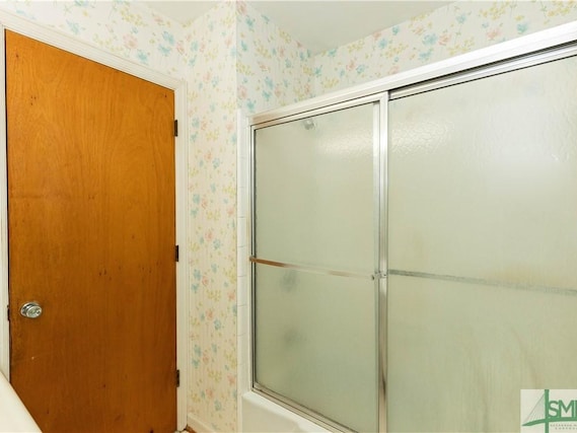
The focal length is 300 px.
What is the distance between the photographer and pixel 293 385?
149 cm

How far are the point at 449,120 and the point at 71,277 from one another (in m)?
1.70

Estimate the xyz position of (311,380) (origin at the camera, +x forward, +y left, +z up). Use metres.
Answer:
(1.43, -0.12, -0.79)

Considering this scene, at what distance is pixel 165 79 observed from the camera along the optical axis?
1679 mm

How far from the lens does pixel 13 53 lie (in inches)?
47.8

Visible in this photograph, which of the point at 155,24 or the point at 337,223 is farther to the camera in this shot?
the point at 155,24

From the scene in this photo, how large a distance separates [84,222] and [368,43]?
1.88 m

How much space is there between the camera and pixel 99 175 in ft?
4.80

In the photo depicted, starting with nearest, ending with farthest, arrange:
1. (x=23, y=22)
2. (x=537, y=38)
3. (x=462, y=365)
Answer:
(x=537, y=38), (x=462, y=365), (x=23, y=22)

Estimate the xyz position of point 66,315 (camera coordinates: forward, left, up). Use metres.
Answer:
(1.36, 0.99, -0.44)

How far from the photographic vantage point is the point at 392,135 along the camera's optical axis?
44.9 inches

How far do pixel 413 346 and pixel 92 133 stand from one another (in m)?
1.69

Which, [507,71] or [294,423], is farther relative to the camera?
[294,423]

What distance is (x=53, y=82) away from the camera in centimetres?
131

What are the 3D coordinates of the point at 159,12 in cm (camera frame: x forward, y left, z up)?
(167, 71, 113)

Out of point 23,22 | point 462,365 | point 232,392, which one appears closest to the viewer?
point 462,365

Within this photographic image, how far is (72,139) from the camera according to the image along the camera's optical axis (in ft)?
4.50

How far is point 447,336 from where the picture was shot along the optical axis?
105 cm

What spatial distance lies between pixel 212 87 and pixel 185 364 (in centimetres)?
161

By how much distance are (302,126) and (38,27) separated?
3.82 feet

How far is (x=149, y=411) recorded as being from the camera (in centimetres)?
166

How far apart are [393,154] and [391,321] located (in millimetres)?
665

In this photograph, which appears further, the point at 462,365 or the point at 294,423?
the point at 294,423
